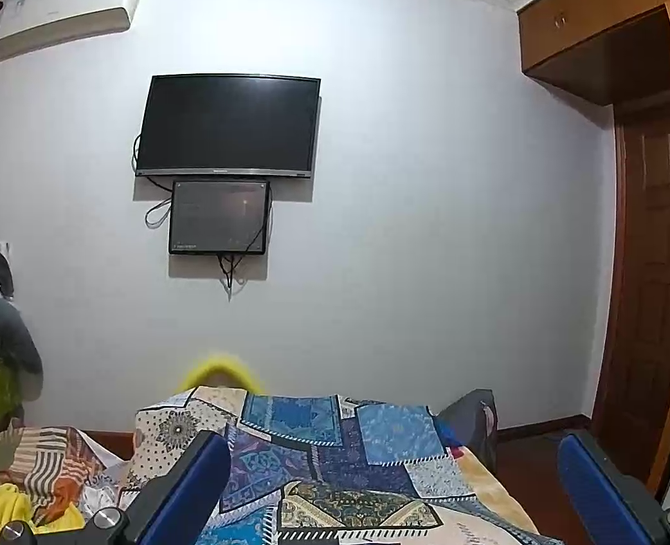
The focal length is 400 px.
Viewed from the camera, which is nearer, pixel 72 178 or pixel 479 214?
pixel 72 178

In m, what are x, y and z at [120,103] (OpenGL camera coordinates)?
(-0.962, 0.759, -1.448)

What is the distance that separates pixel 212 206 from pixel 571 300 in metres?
1.890

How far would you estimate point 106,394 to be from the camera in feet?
4.897

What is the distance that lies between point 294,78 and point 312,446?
1.386 meters

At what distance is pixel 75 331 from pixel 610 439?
2817 mm

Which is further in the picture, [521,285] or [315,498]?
[521,285]

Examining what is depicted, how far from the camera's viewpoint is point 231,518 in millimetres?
547

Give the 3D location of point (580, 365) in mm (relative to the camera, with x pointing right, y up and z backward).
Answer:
(1457, -530, -1979)

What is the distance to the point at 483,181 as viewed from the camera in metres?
1.773

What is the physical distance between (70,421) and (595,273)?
9.504 ft

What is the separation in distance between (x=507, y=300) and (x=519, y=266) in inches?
7.24

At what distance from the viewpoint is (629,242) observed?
1.743m

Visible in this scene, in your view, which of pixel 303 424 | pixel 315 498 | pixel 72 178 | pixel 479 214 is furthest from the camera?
pixel 479 214

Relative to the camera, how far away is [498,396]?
1.869 meters

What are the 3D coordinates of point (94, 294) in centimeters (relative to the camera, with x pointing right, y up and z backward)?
(-104.0, -5.8, -147.0)

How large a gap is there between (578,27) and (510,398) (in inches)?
76.70

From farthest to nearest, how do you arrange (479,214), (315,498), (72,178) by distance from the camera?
(479,214) > (72,178) > (315,498)

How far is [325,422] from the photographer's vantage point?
97.0cm

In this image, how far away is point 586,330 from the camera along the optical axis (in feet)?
6.444

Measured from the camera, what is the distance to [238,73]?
147.3 centimetres

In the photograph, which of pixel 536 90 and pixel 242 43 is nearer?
pixel 242 43

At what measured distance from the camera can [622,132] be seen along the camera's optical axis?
1.773m
